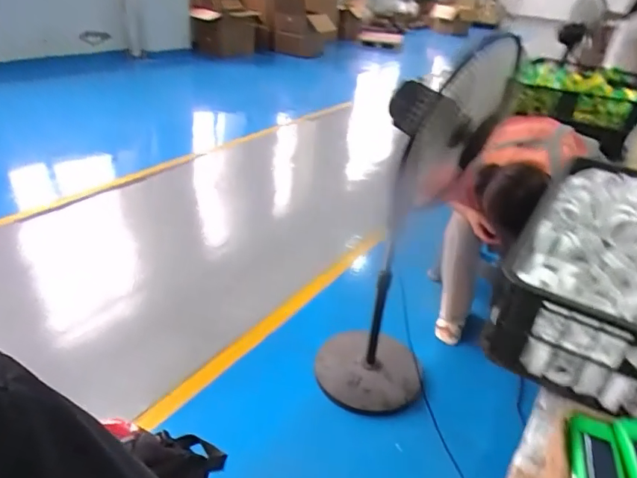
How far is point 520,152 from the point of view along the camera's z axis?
131.8cm

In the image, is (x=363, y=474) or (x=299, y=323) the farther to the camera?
(x=299, y=323)

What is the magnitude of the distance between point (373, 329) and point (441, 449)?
1.885 feet

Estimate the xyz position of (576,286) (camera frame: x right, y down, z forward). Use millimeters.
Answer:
(395, 73, 714)

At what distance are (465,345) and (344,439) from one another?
571mm

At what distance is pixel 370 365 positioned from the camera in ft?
5.193

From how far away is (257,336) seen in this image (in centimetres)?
165.8

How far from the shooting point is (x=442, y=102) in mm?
923

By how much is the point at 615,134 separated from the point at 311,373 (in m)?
1.661

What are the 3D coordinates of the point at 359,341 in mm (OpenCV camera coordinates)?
(155, 388, 1759)

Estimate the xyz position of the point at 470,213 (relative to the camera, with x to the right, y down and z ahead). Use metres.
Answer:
(0.508, -0.084, 1.560)

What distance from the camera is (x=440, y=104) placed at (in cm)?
93.2

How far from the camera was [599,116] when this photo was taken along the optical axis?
6.777ft

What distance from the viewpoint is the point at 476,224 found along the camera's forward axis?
58.10 inches

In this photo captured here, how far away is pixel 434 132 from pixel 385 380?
0.851 metres

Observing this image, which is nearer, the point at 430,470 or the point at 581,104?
the point at 430,470

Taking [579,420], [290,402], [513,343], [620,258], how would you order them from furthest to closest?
[290,402] > [620,258] > [513,343] > [579,420]

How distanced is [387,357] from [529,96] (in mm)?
1471

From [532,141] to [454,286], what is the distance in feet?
2.471

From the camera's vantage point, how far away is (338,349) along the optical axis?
5.522 ft

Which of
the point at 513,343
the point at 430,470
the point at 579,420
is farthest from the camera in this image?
the point at 430,470

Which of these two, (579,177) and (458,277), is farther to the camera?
(458,277)

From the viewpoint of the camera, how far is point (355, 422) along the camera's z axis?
1.486 metres
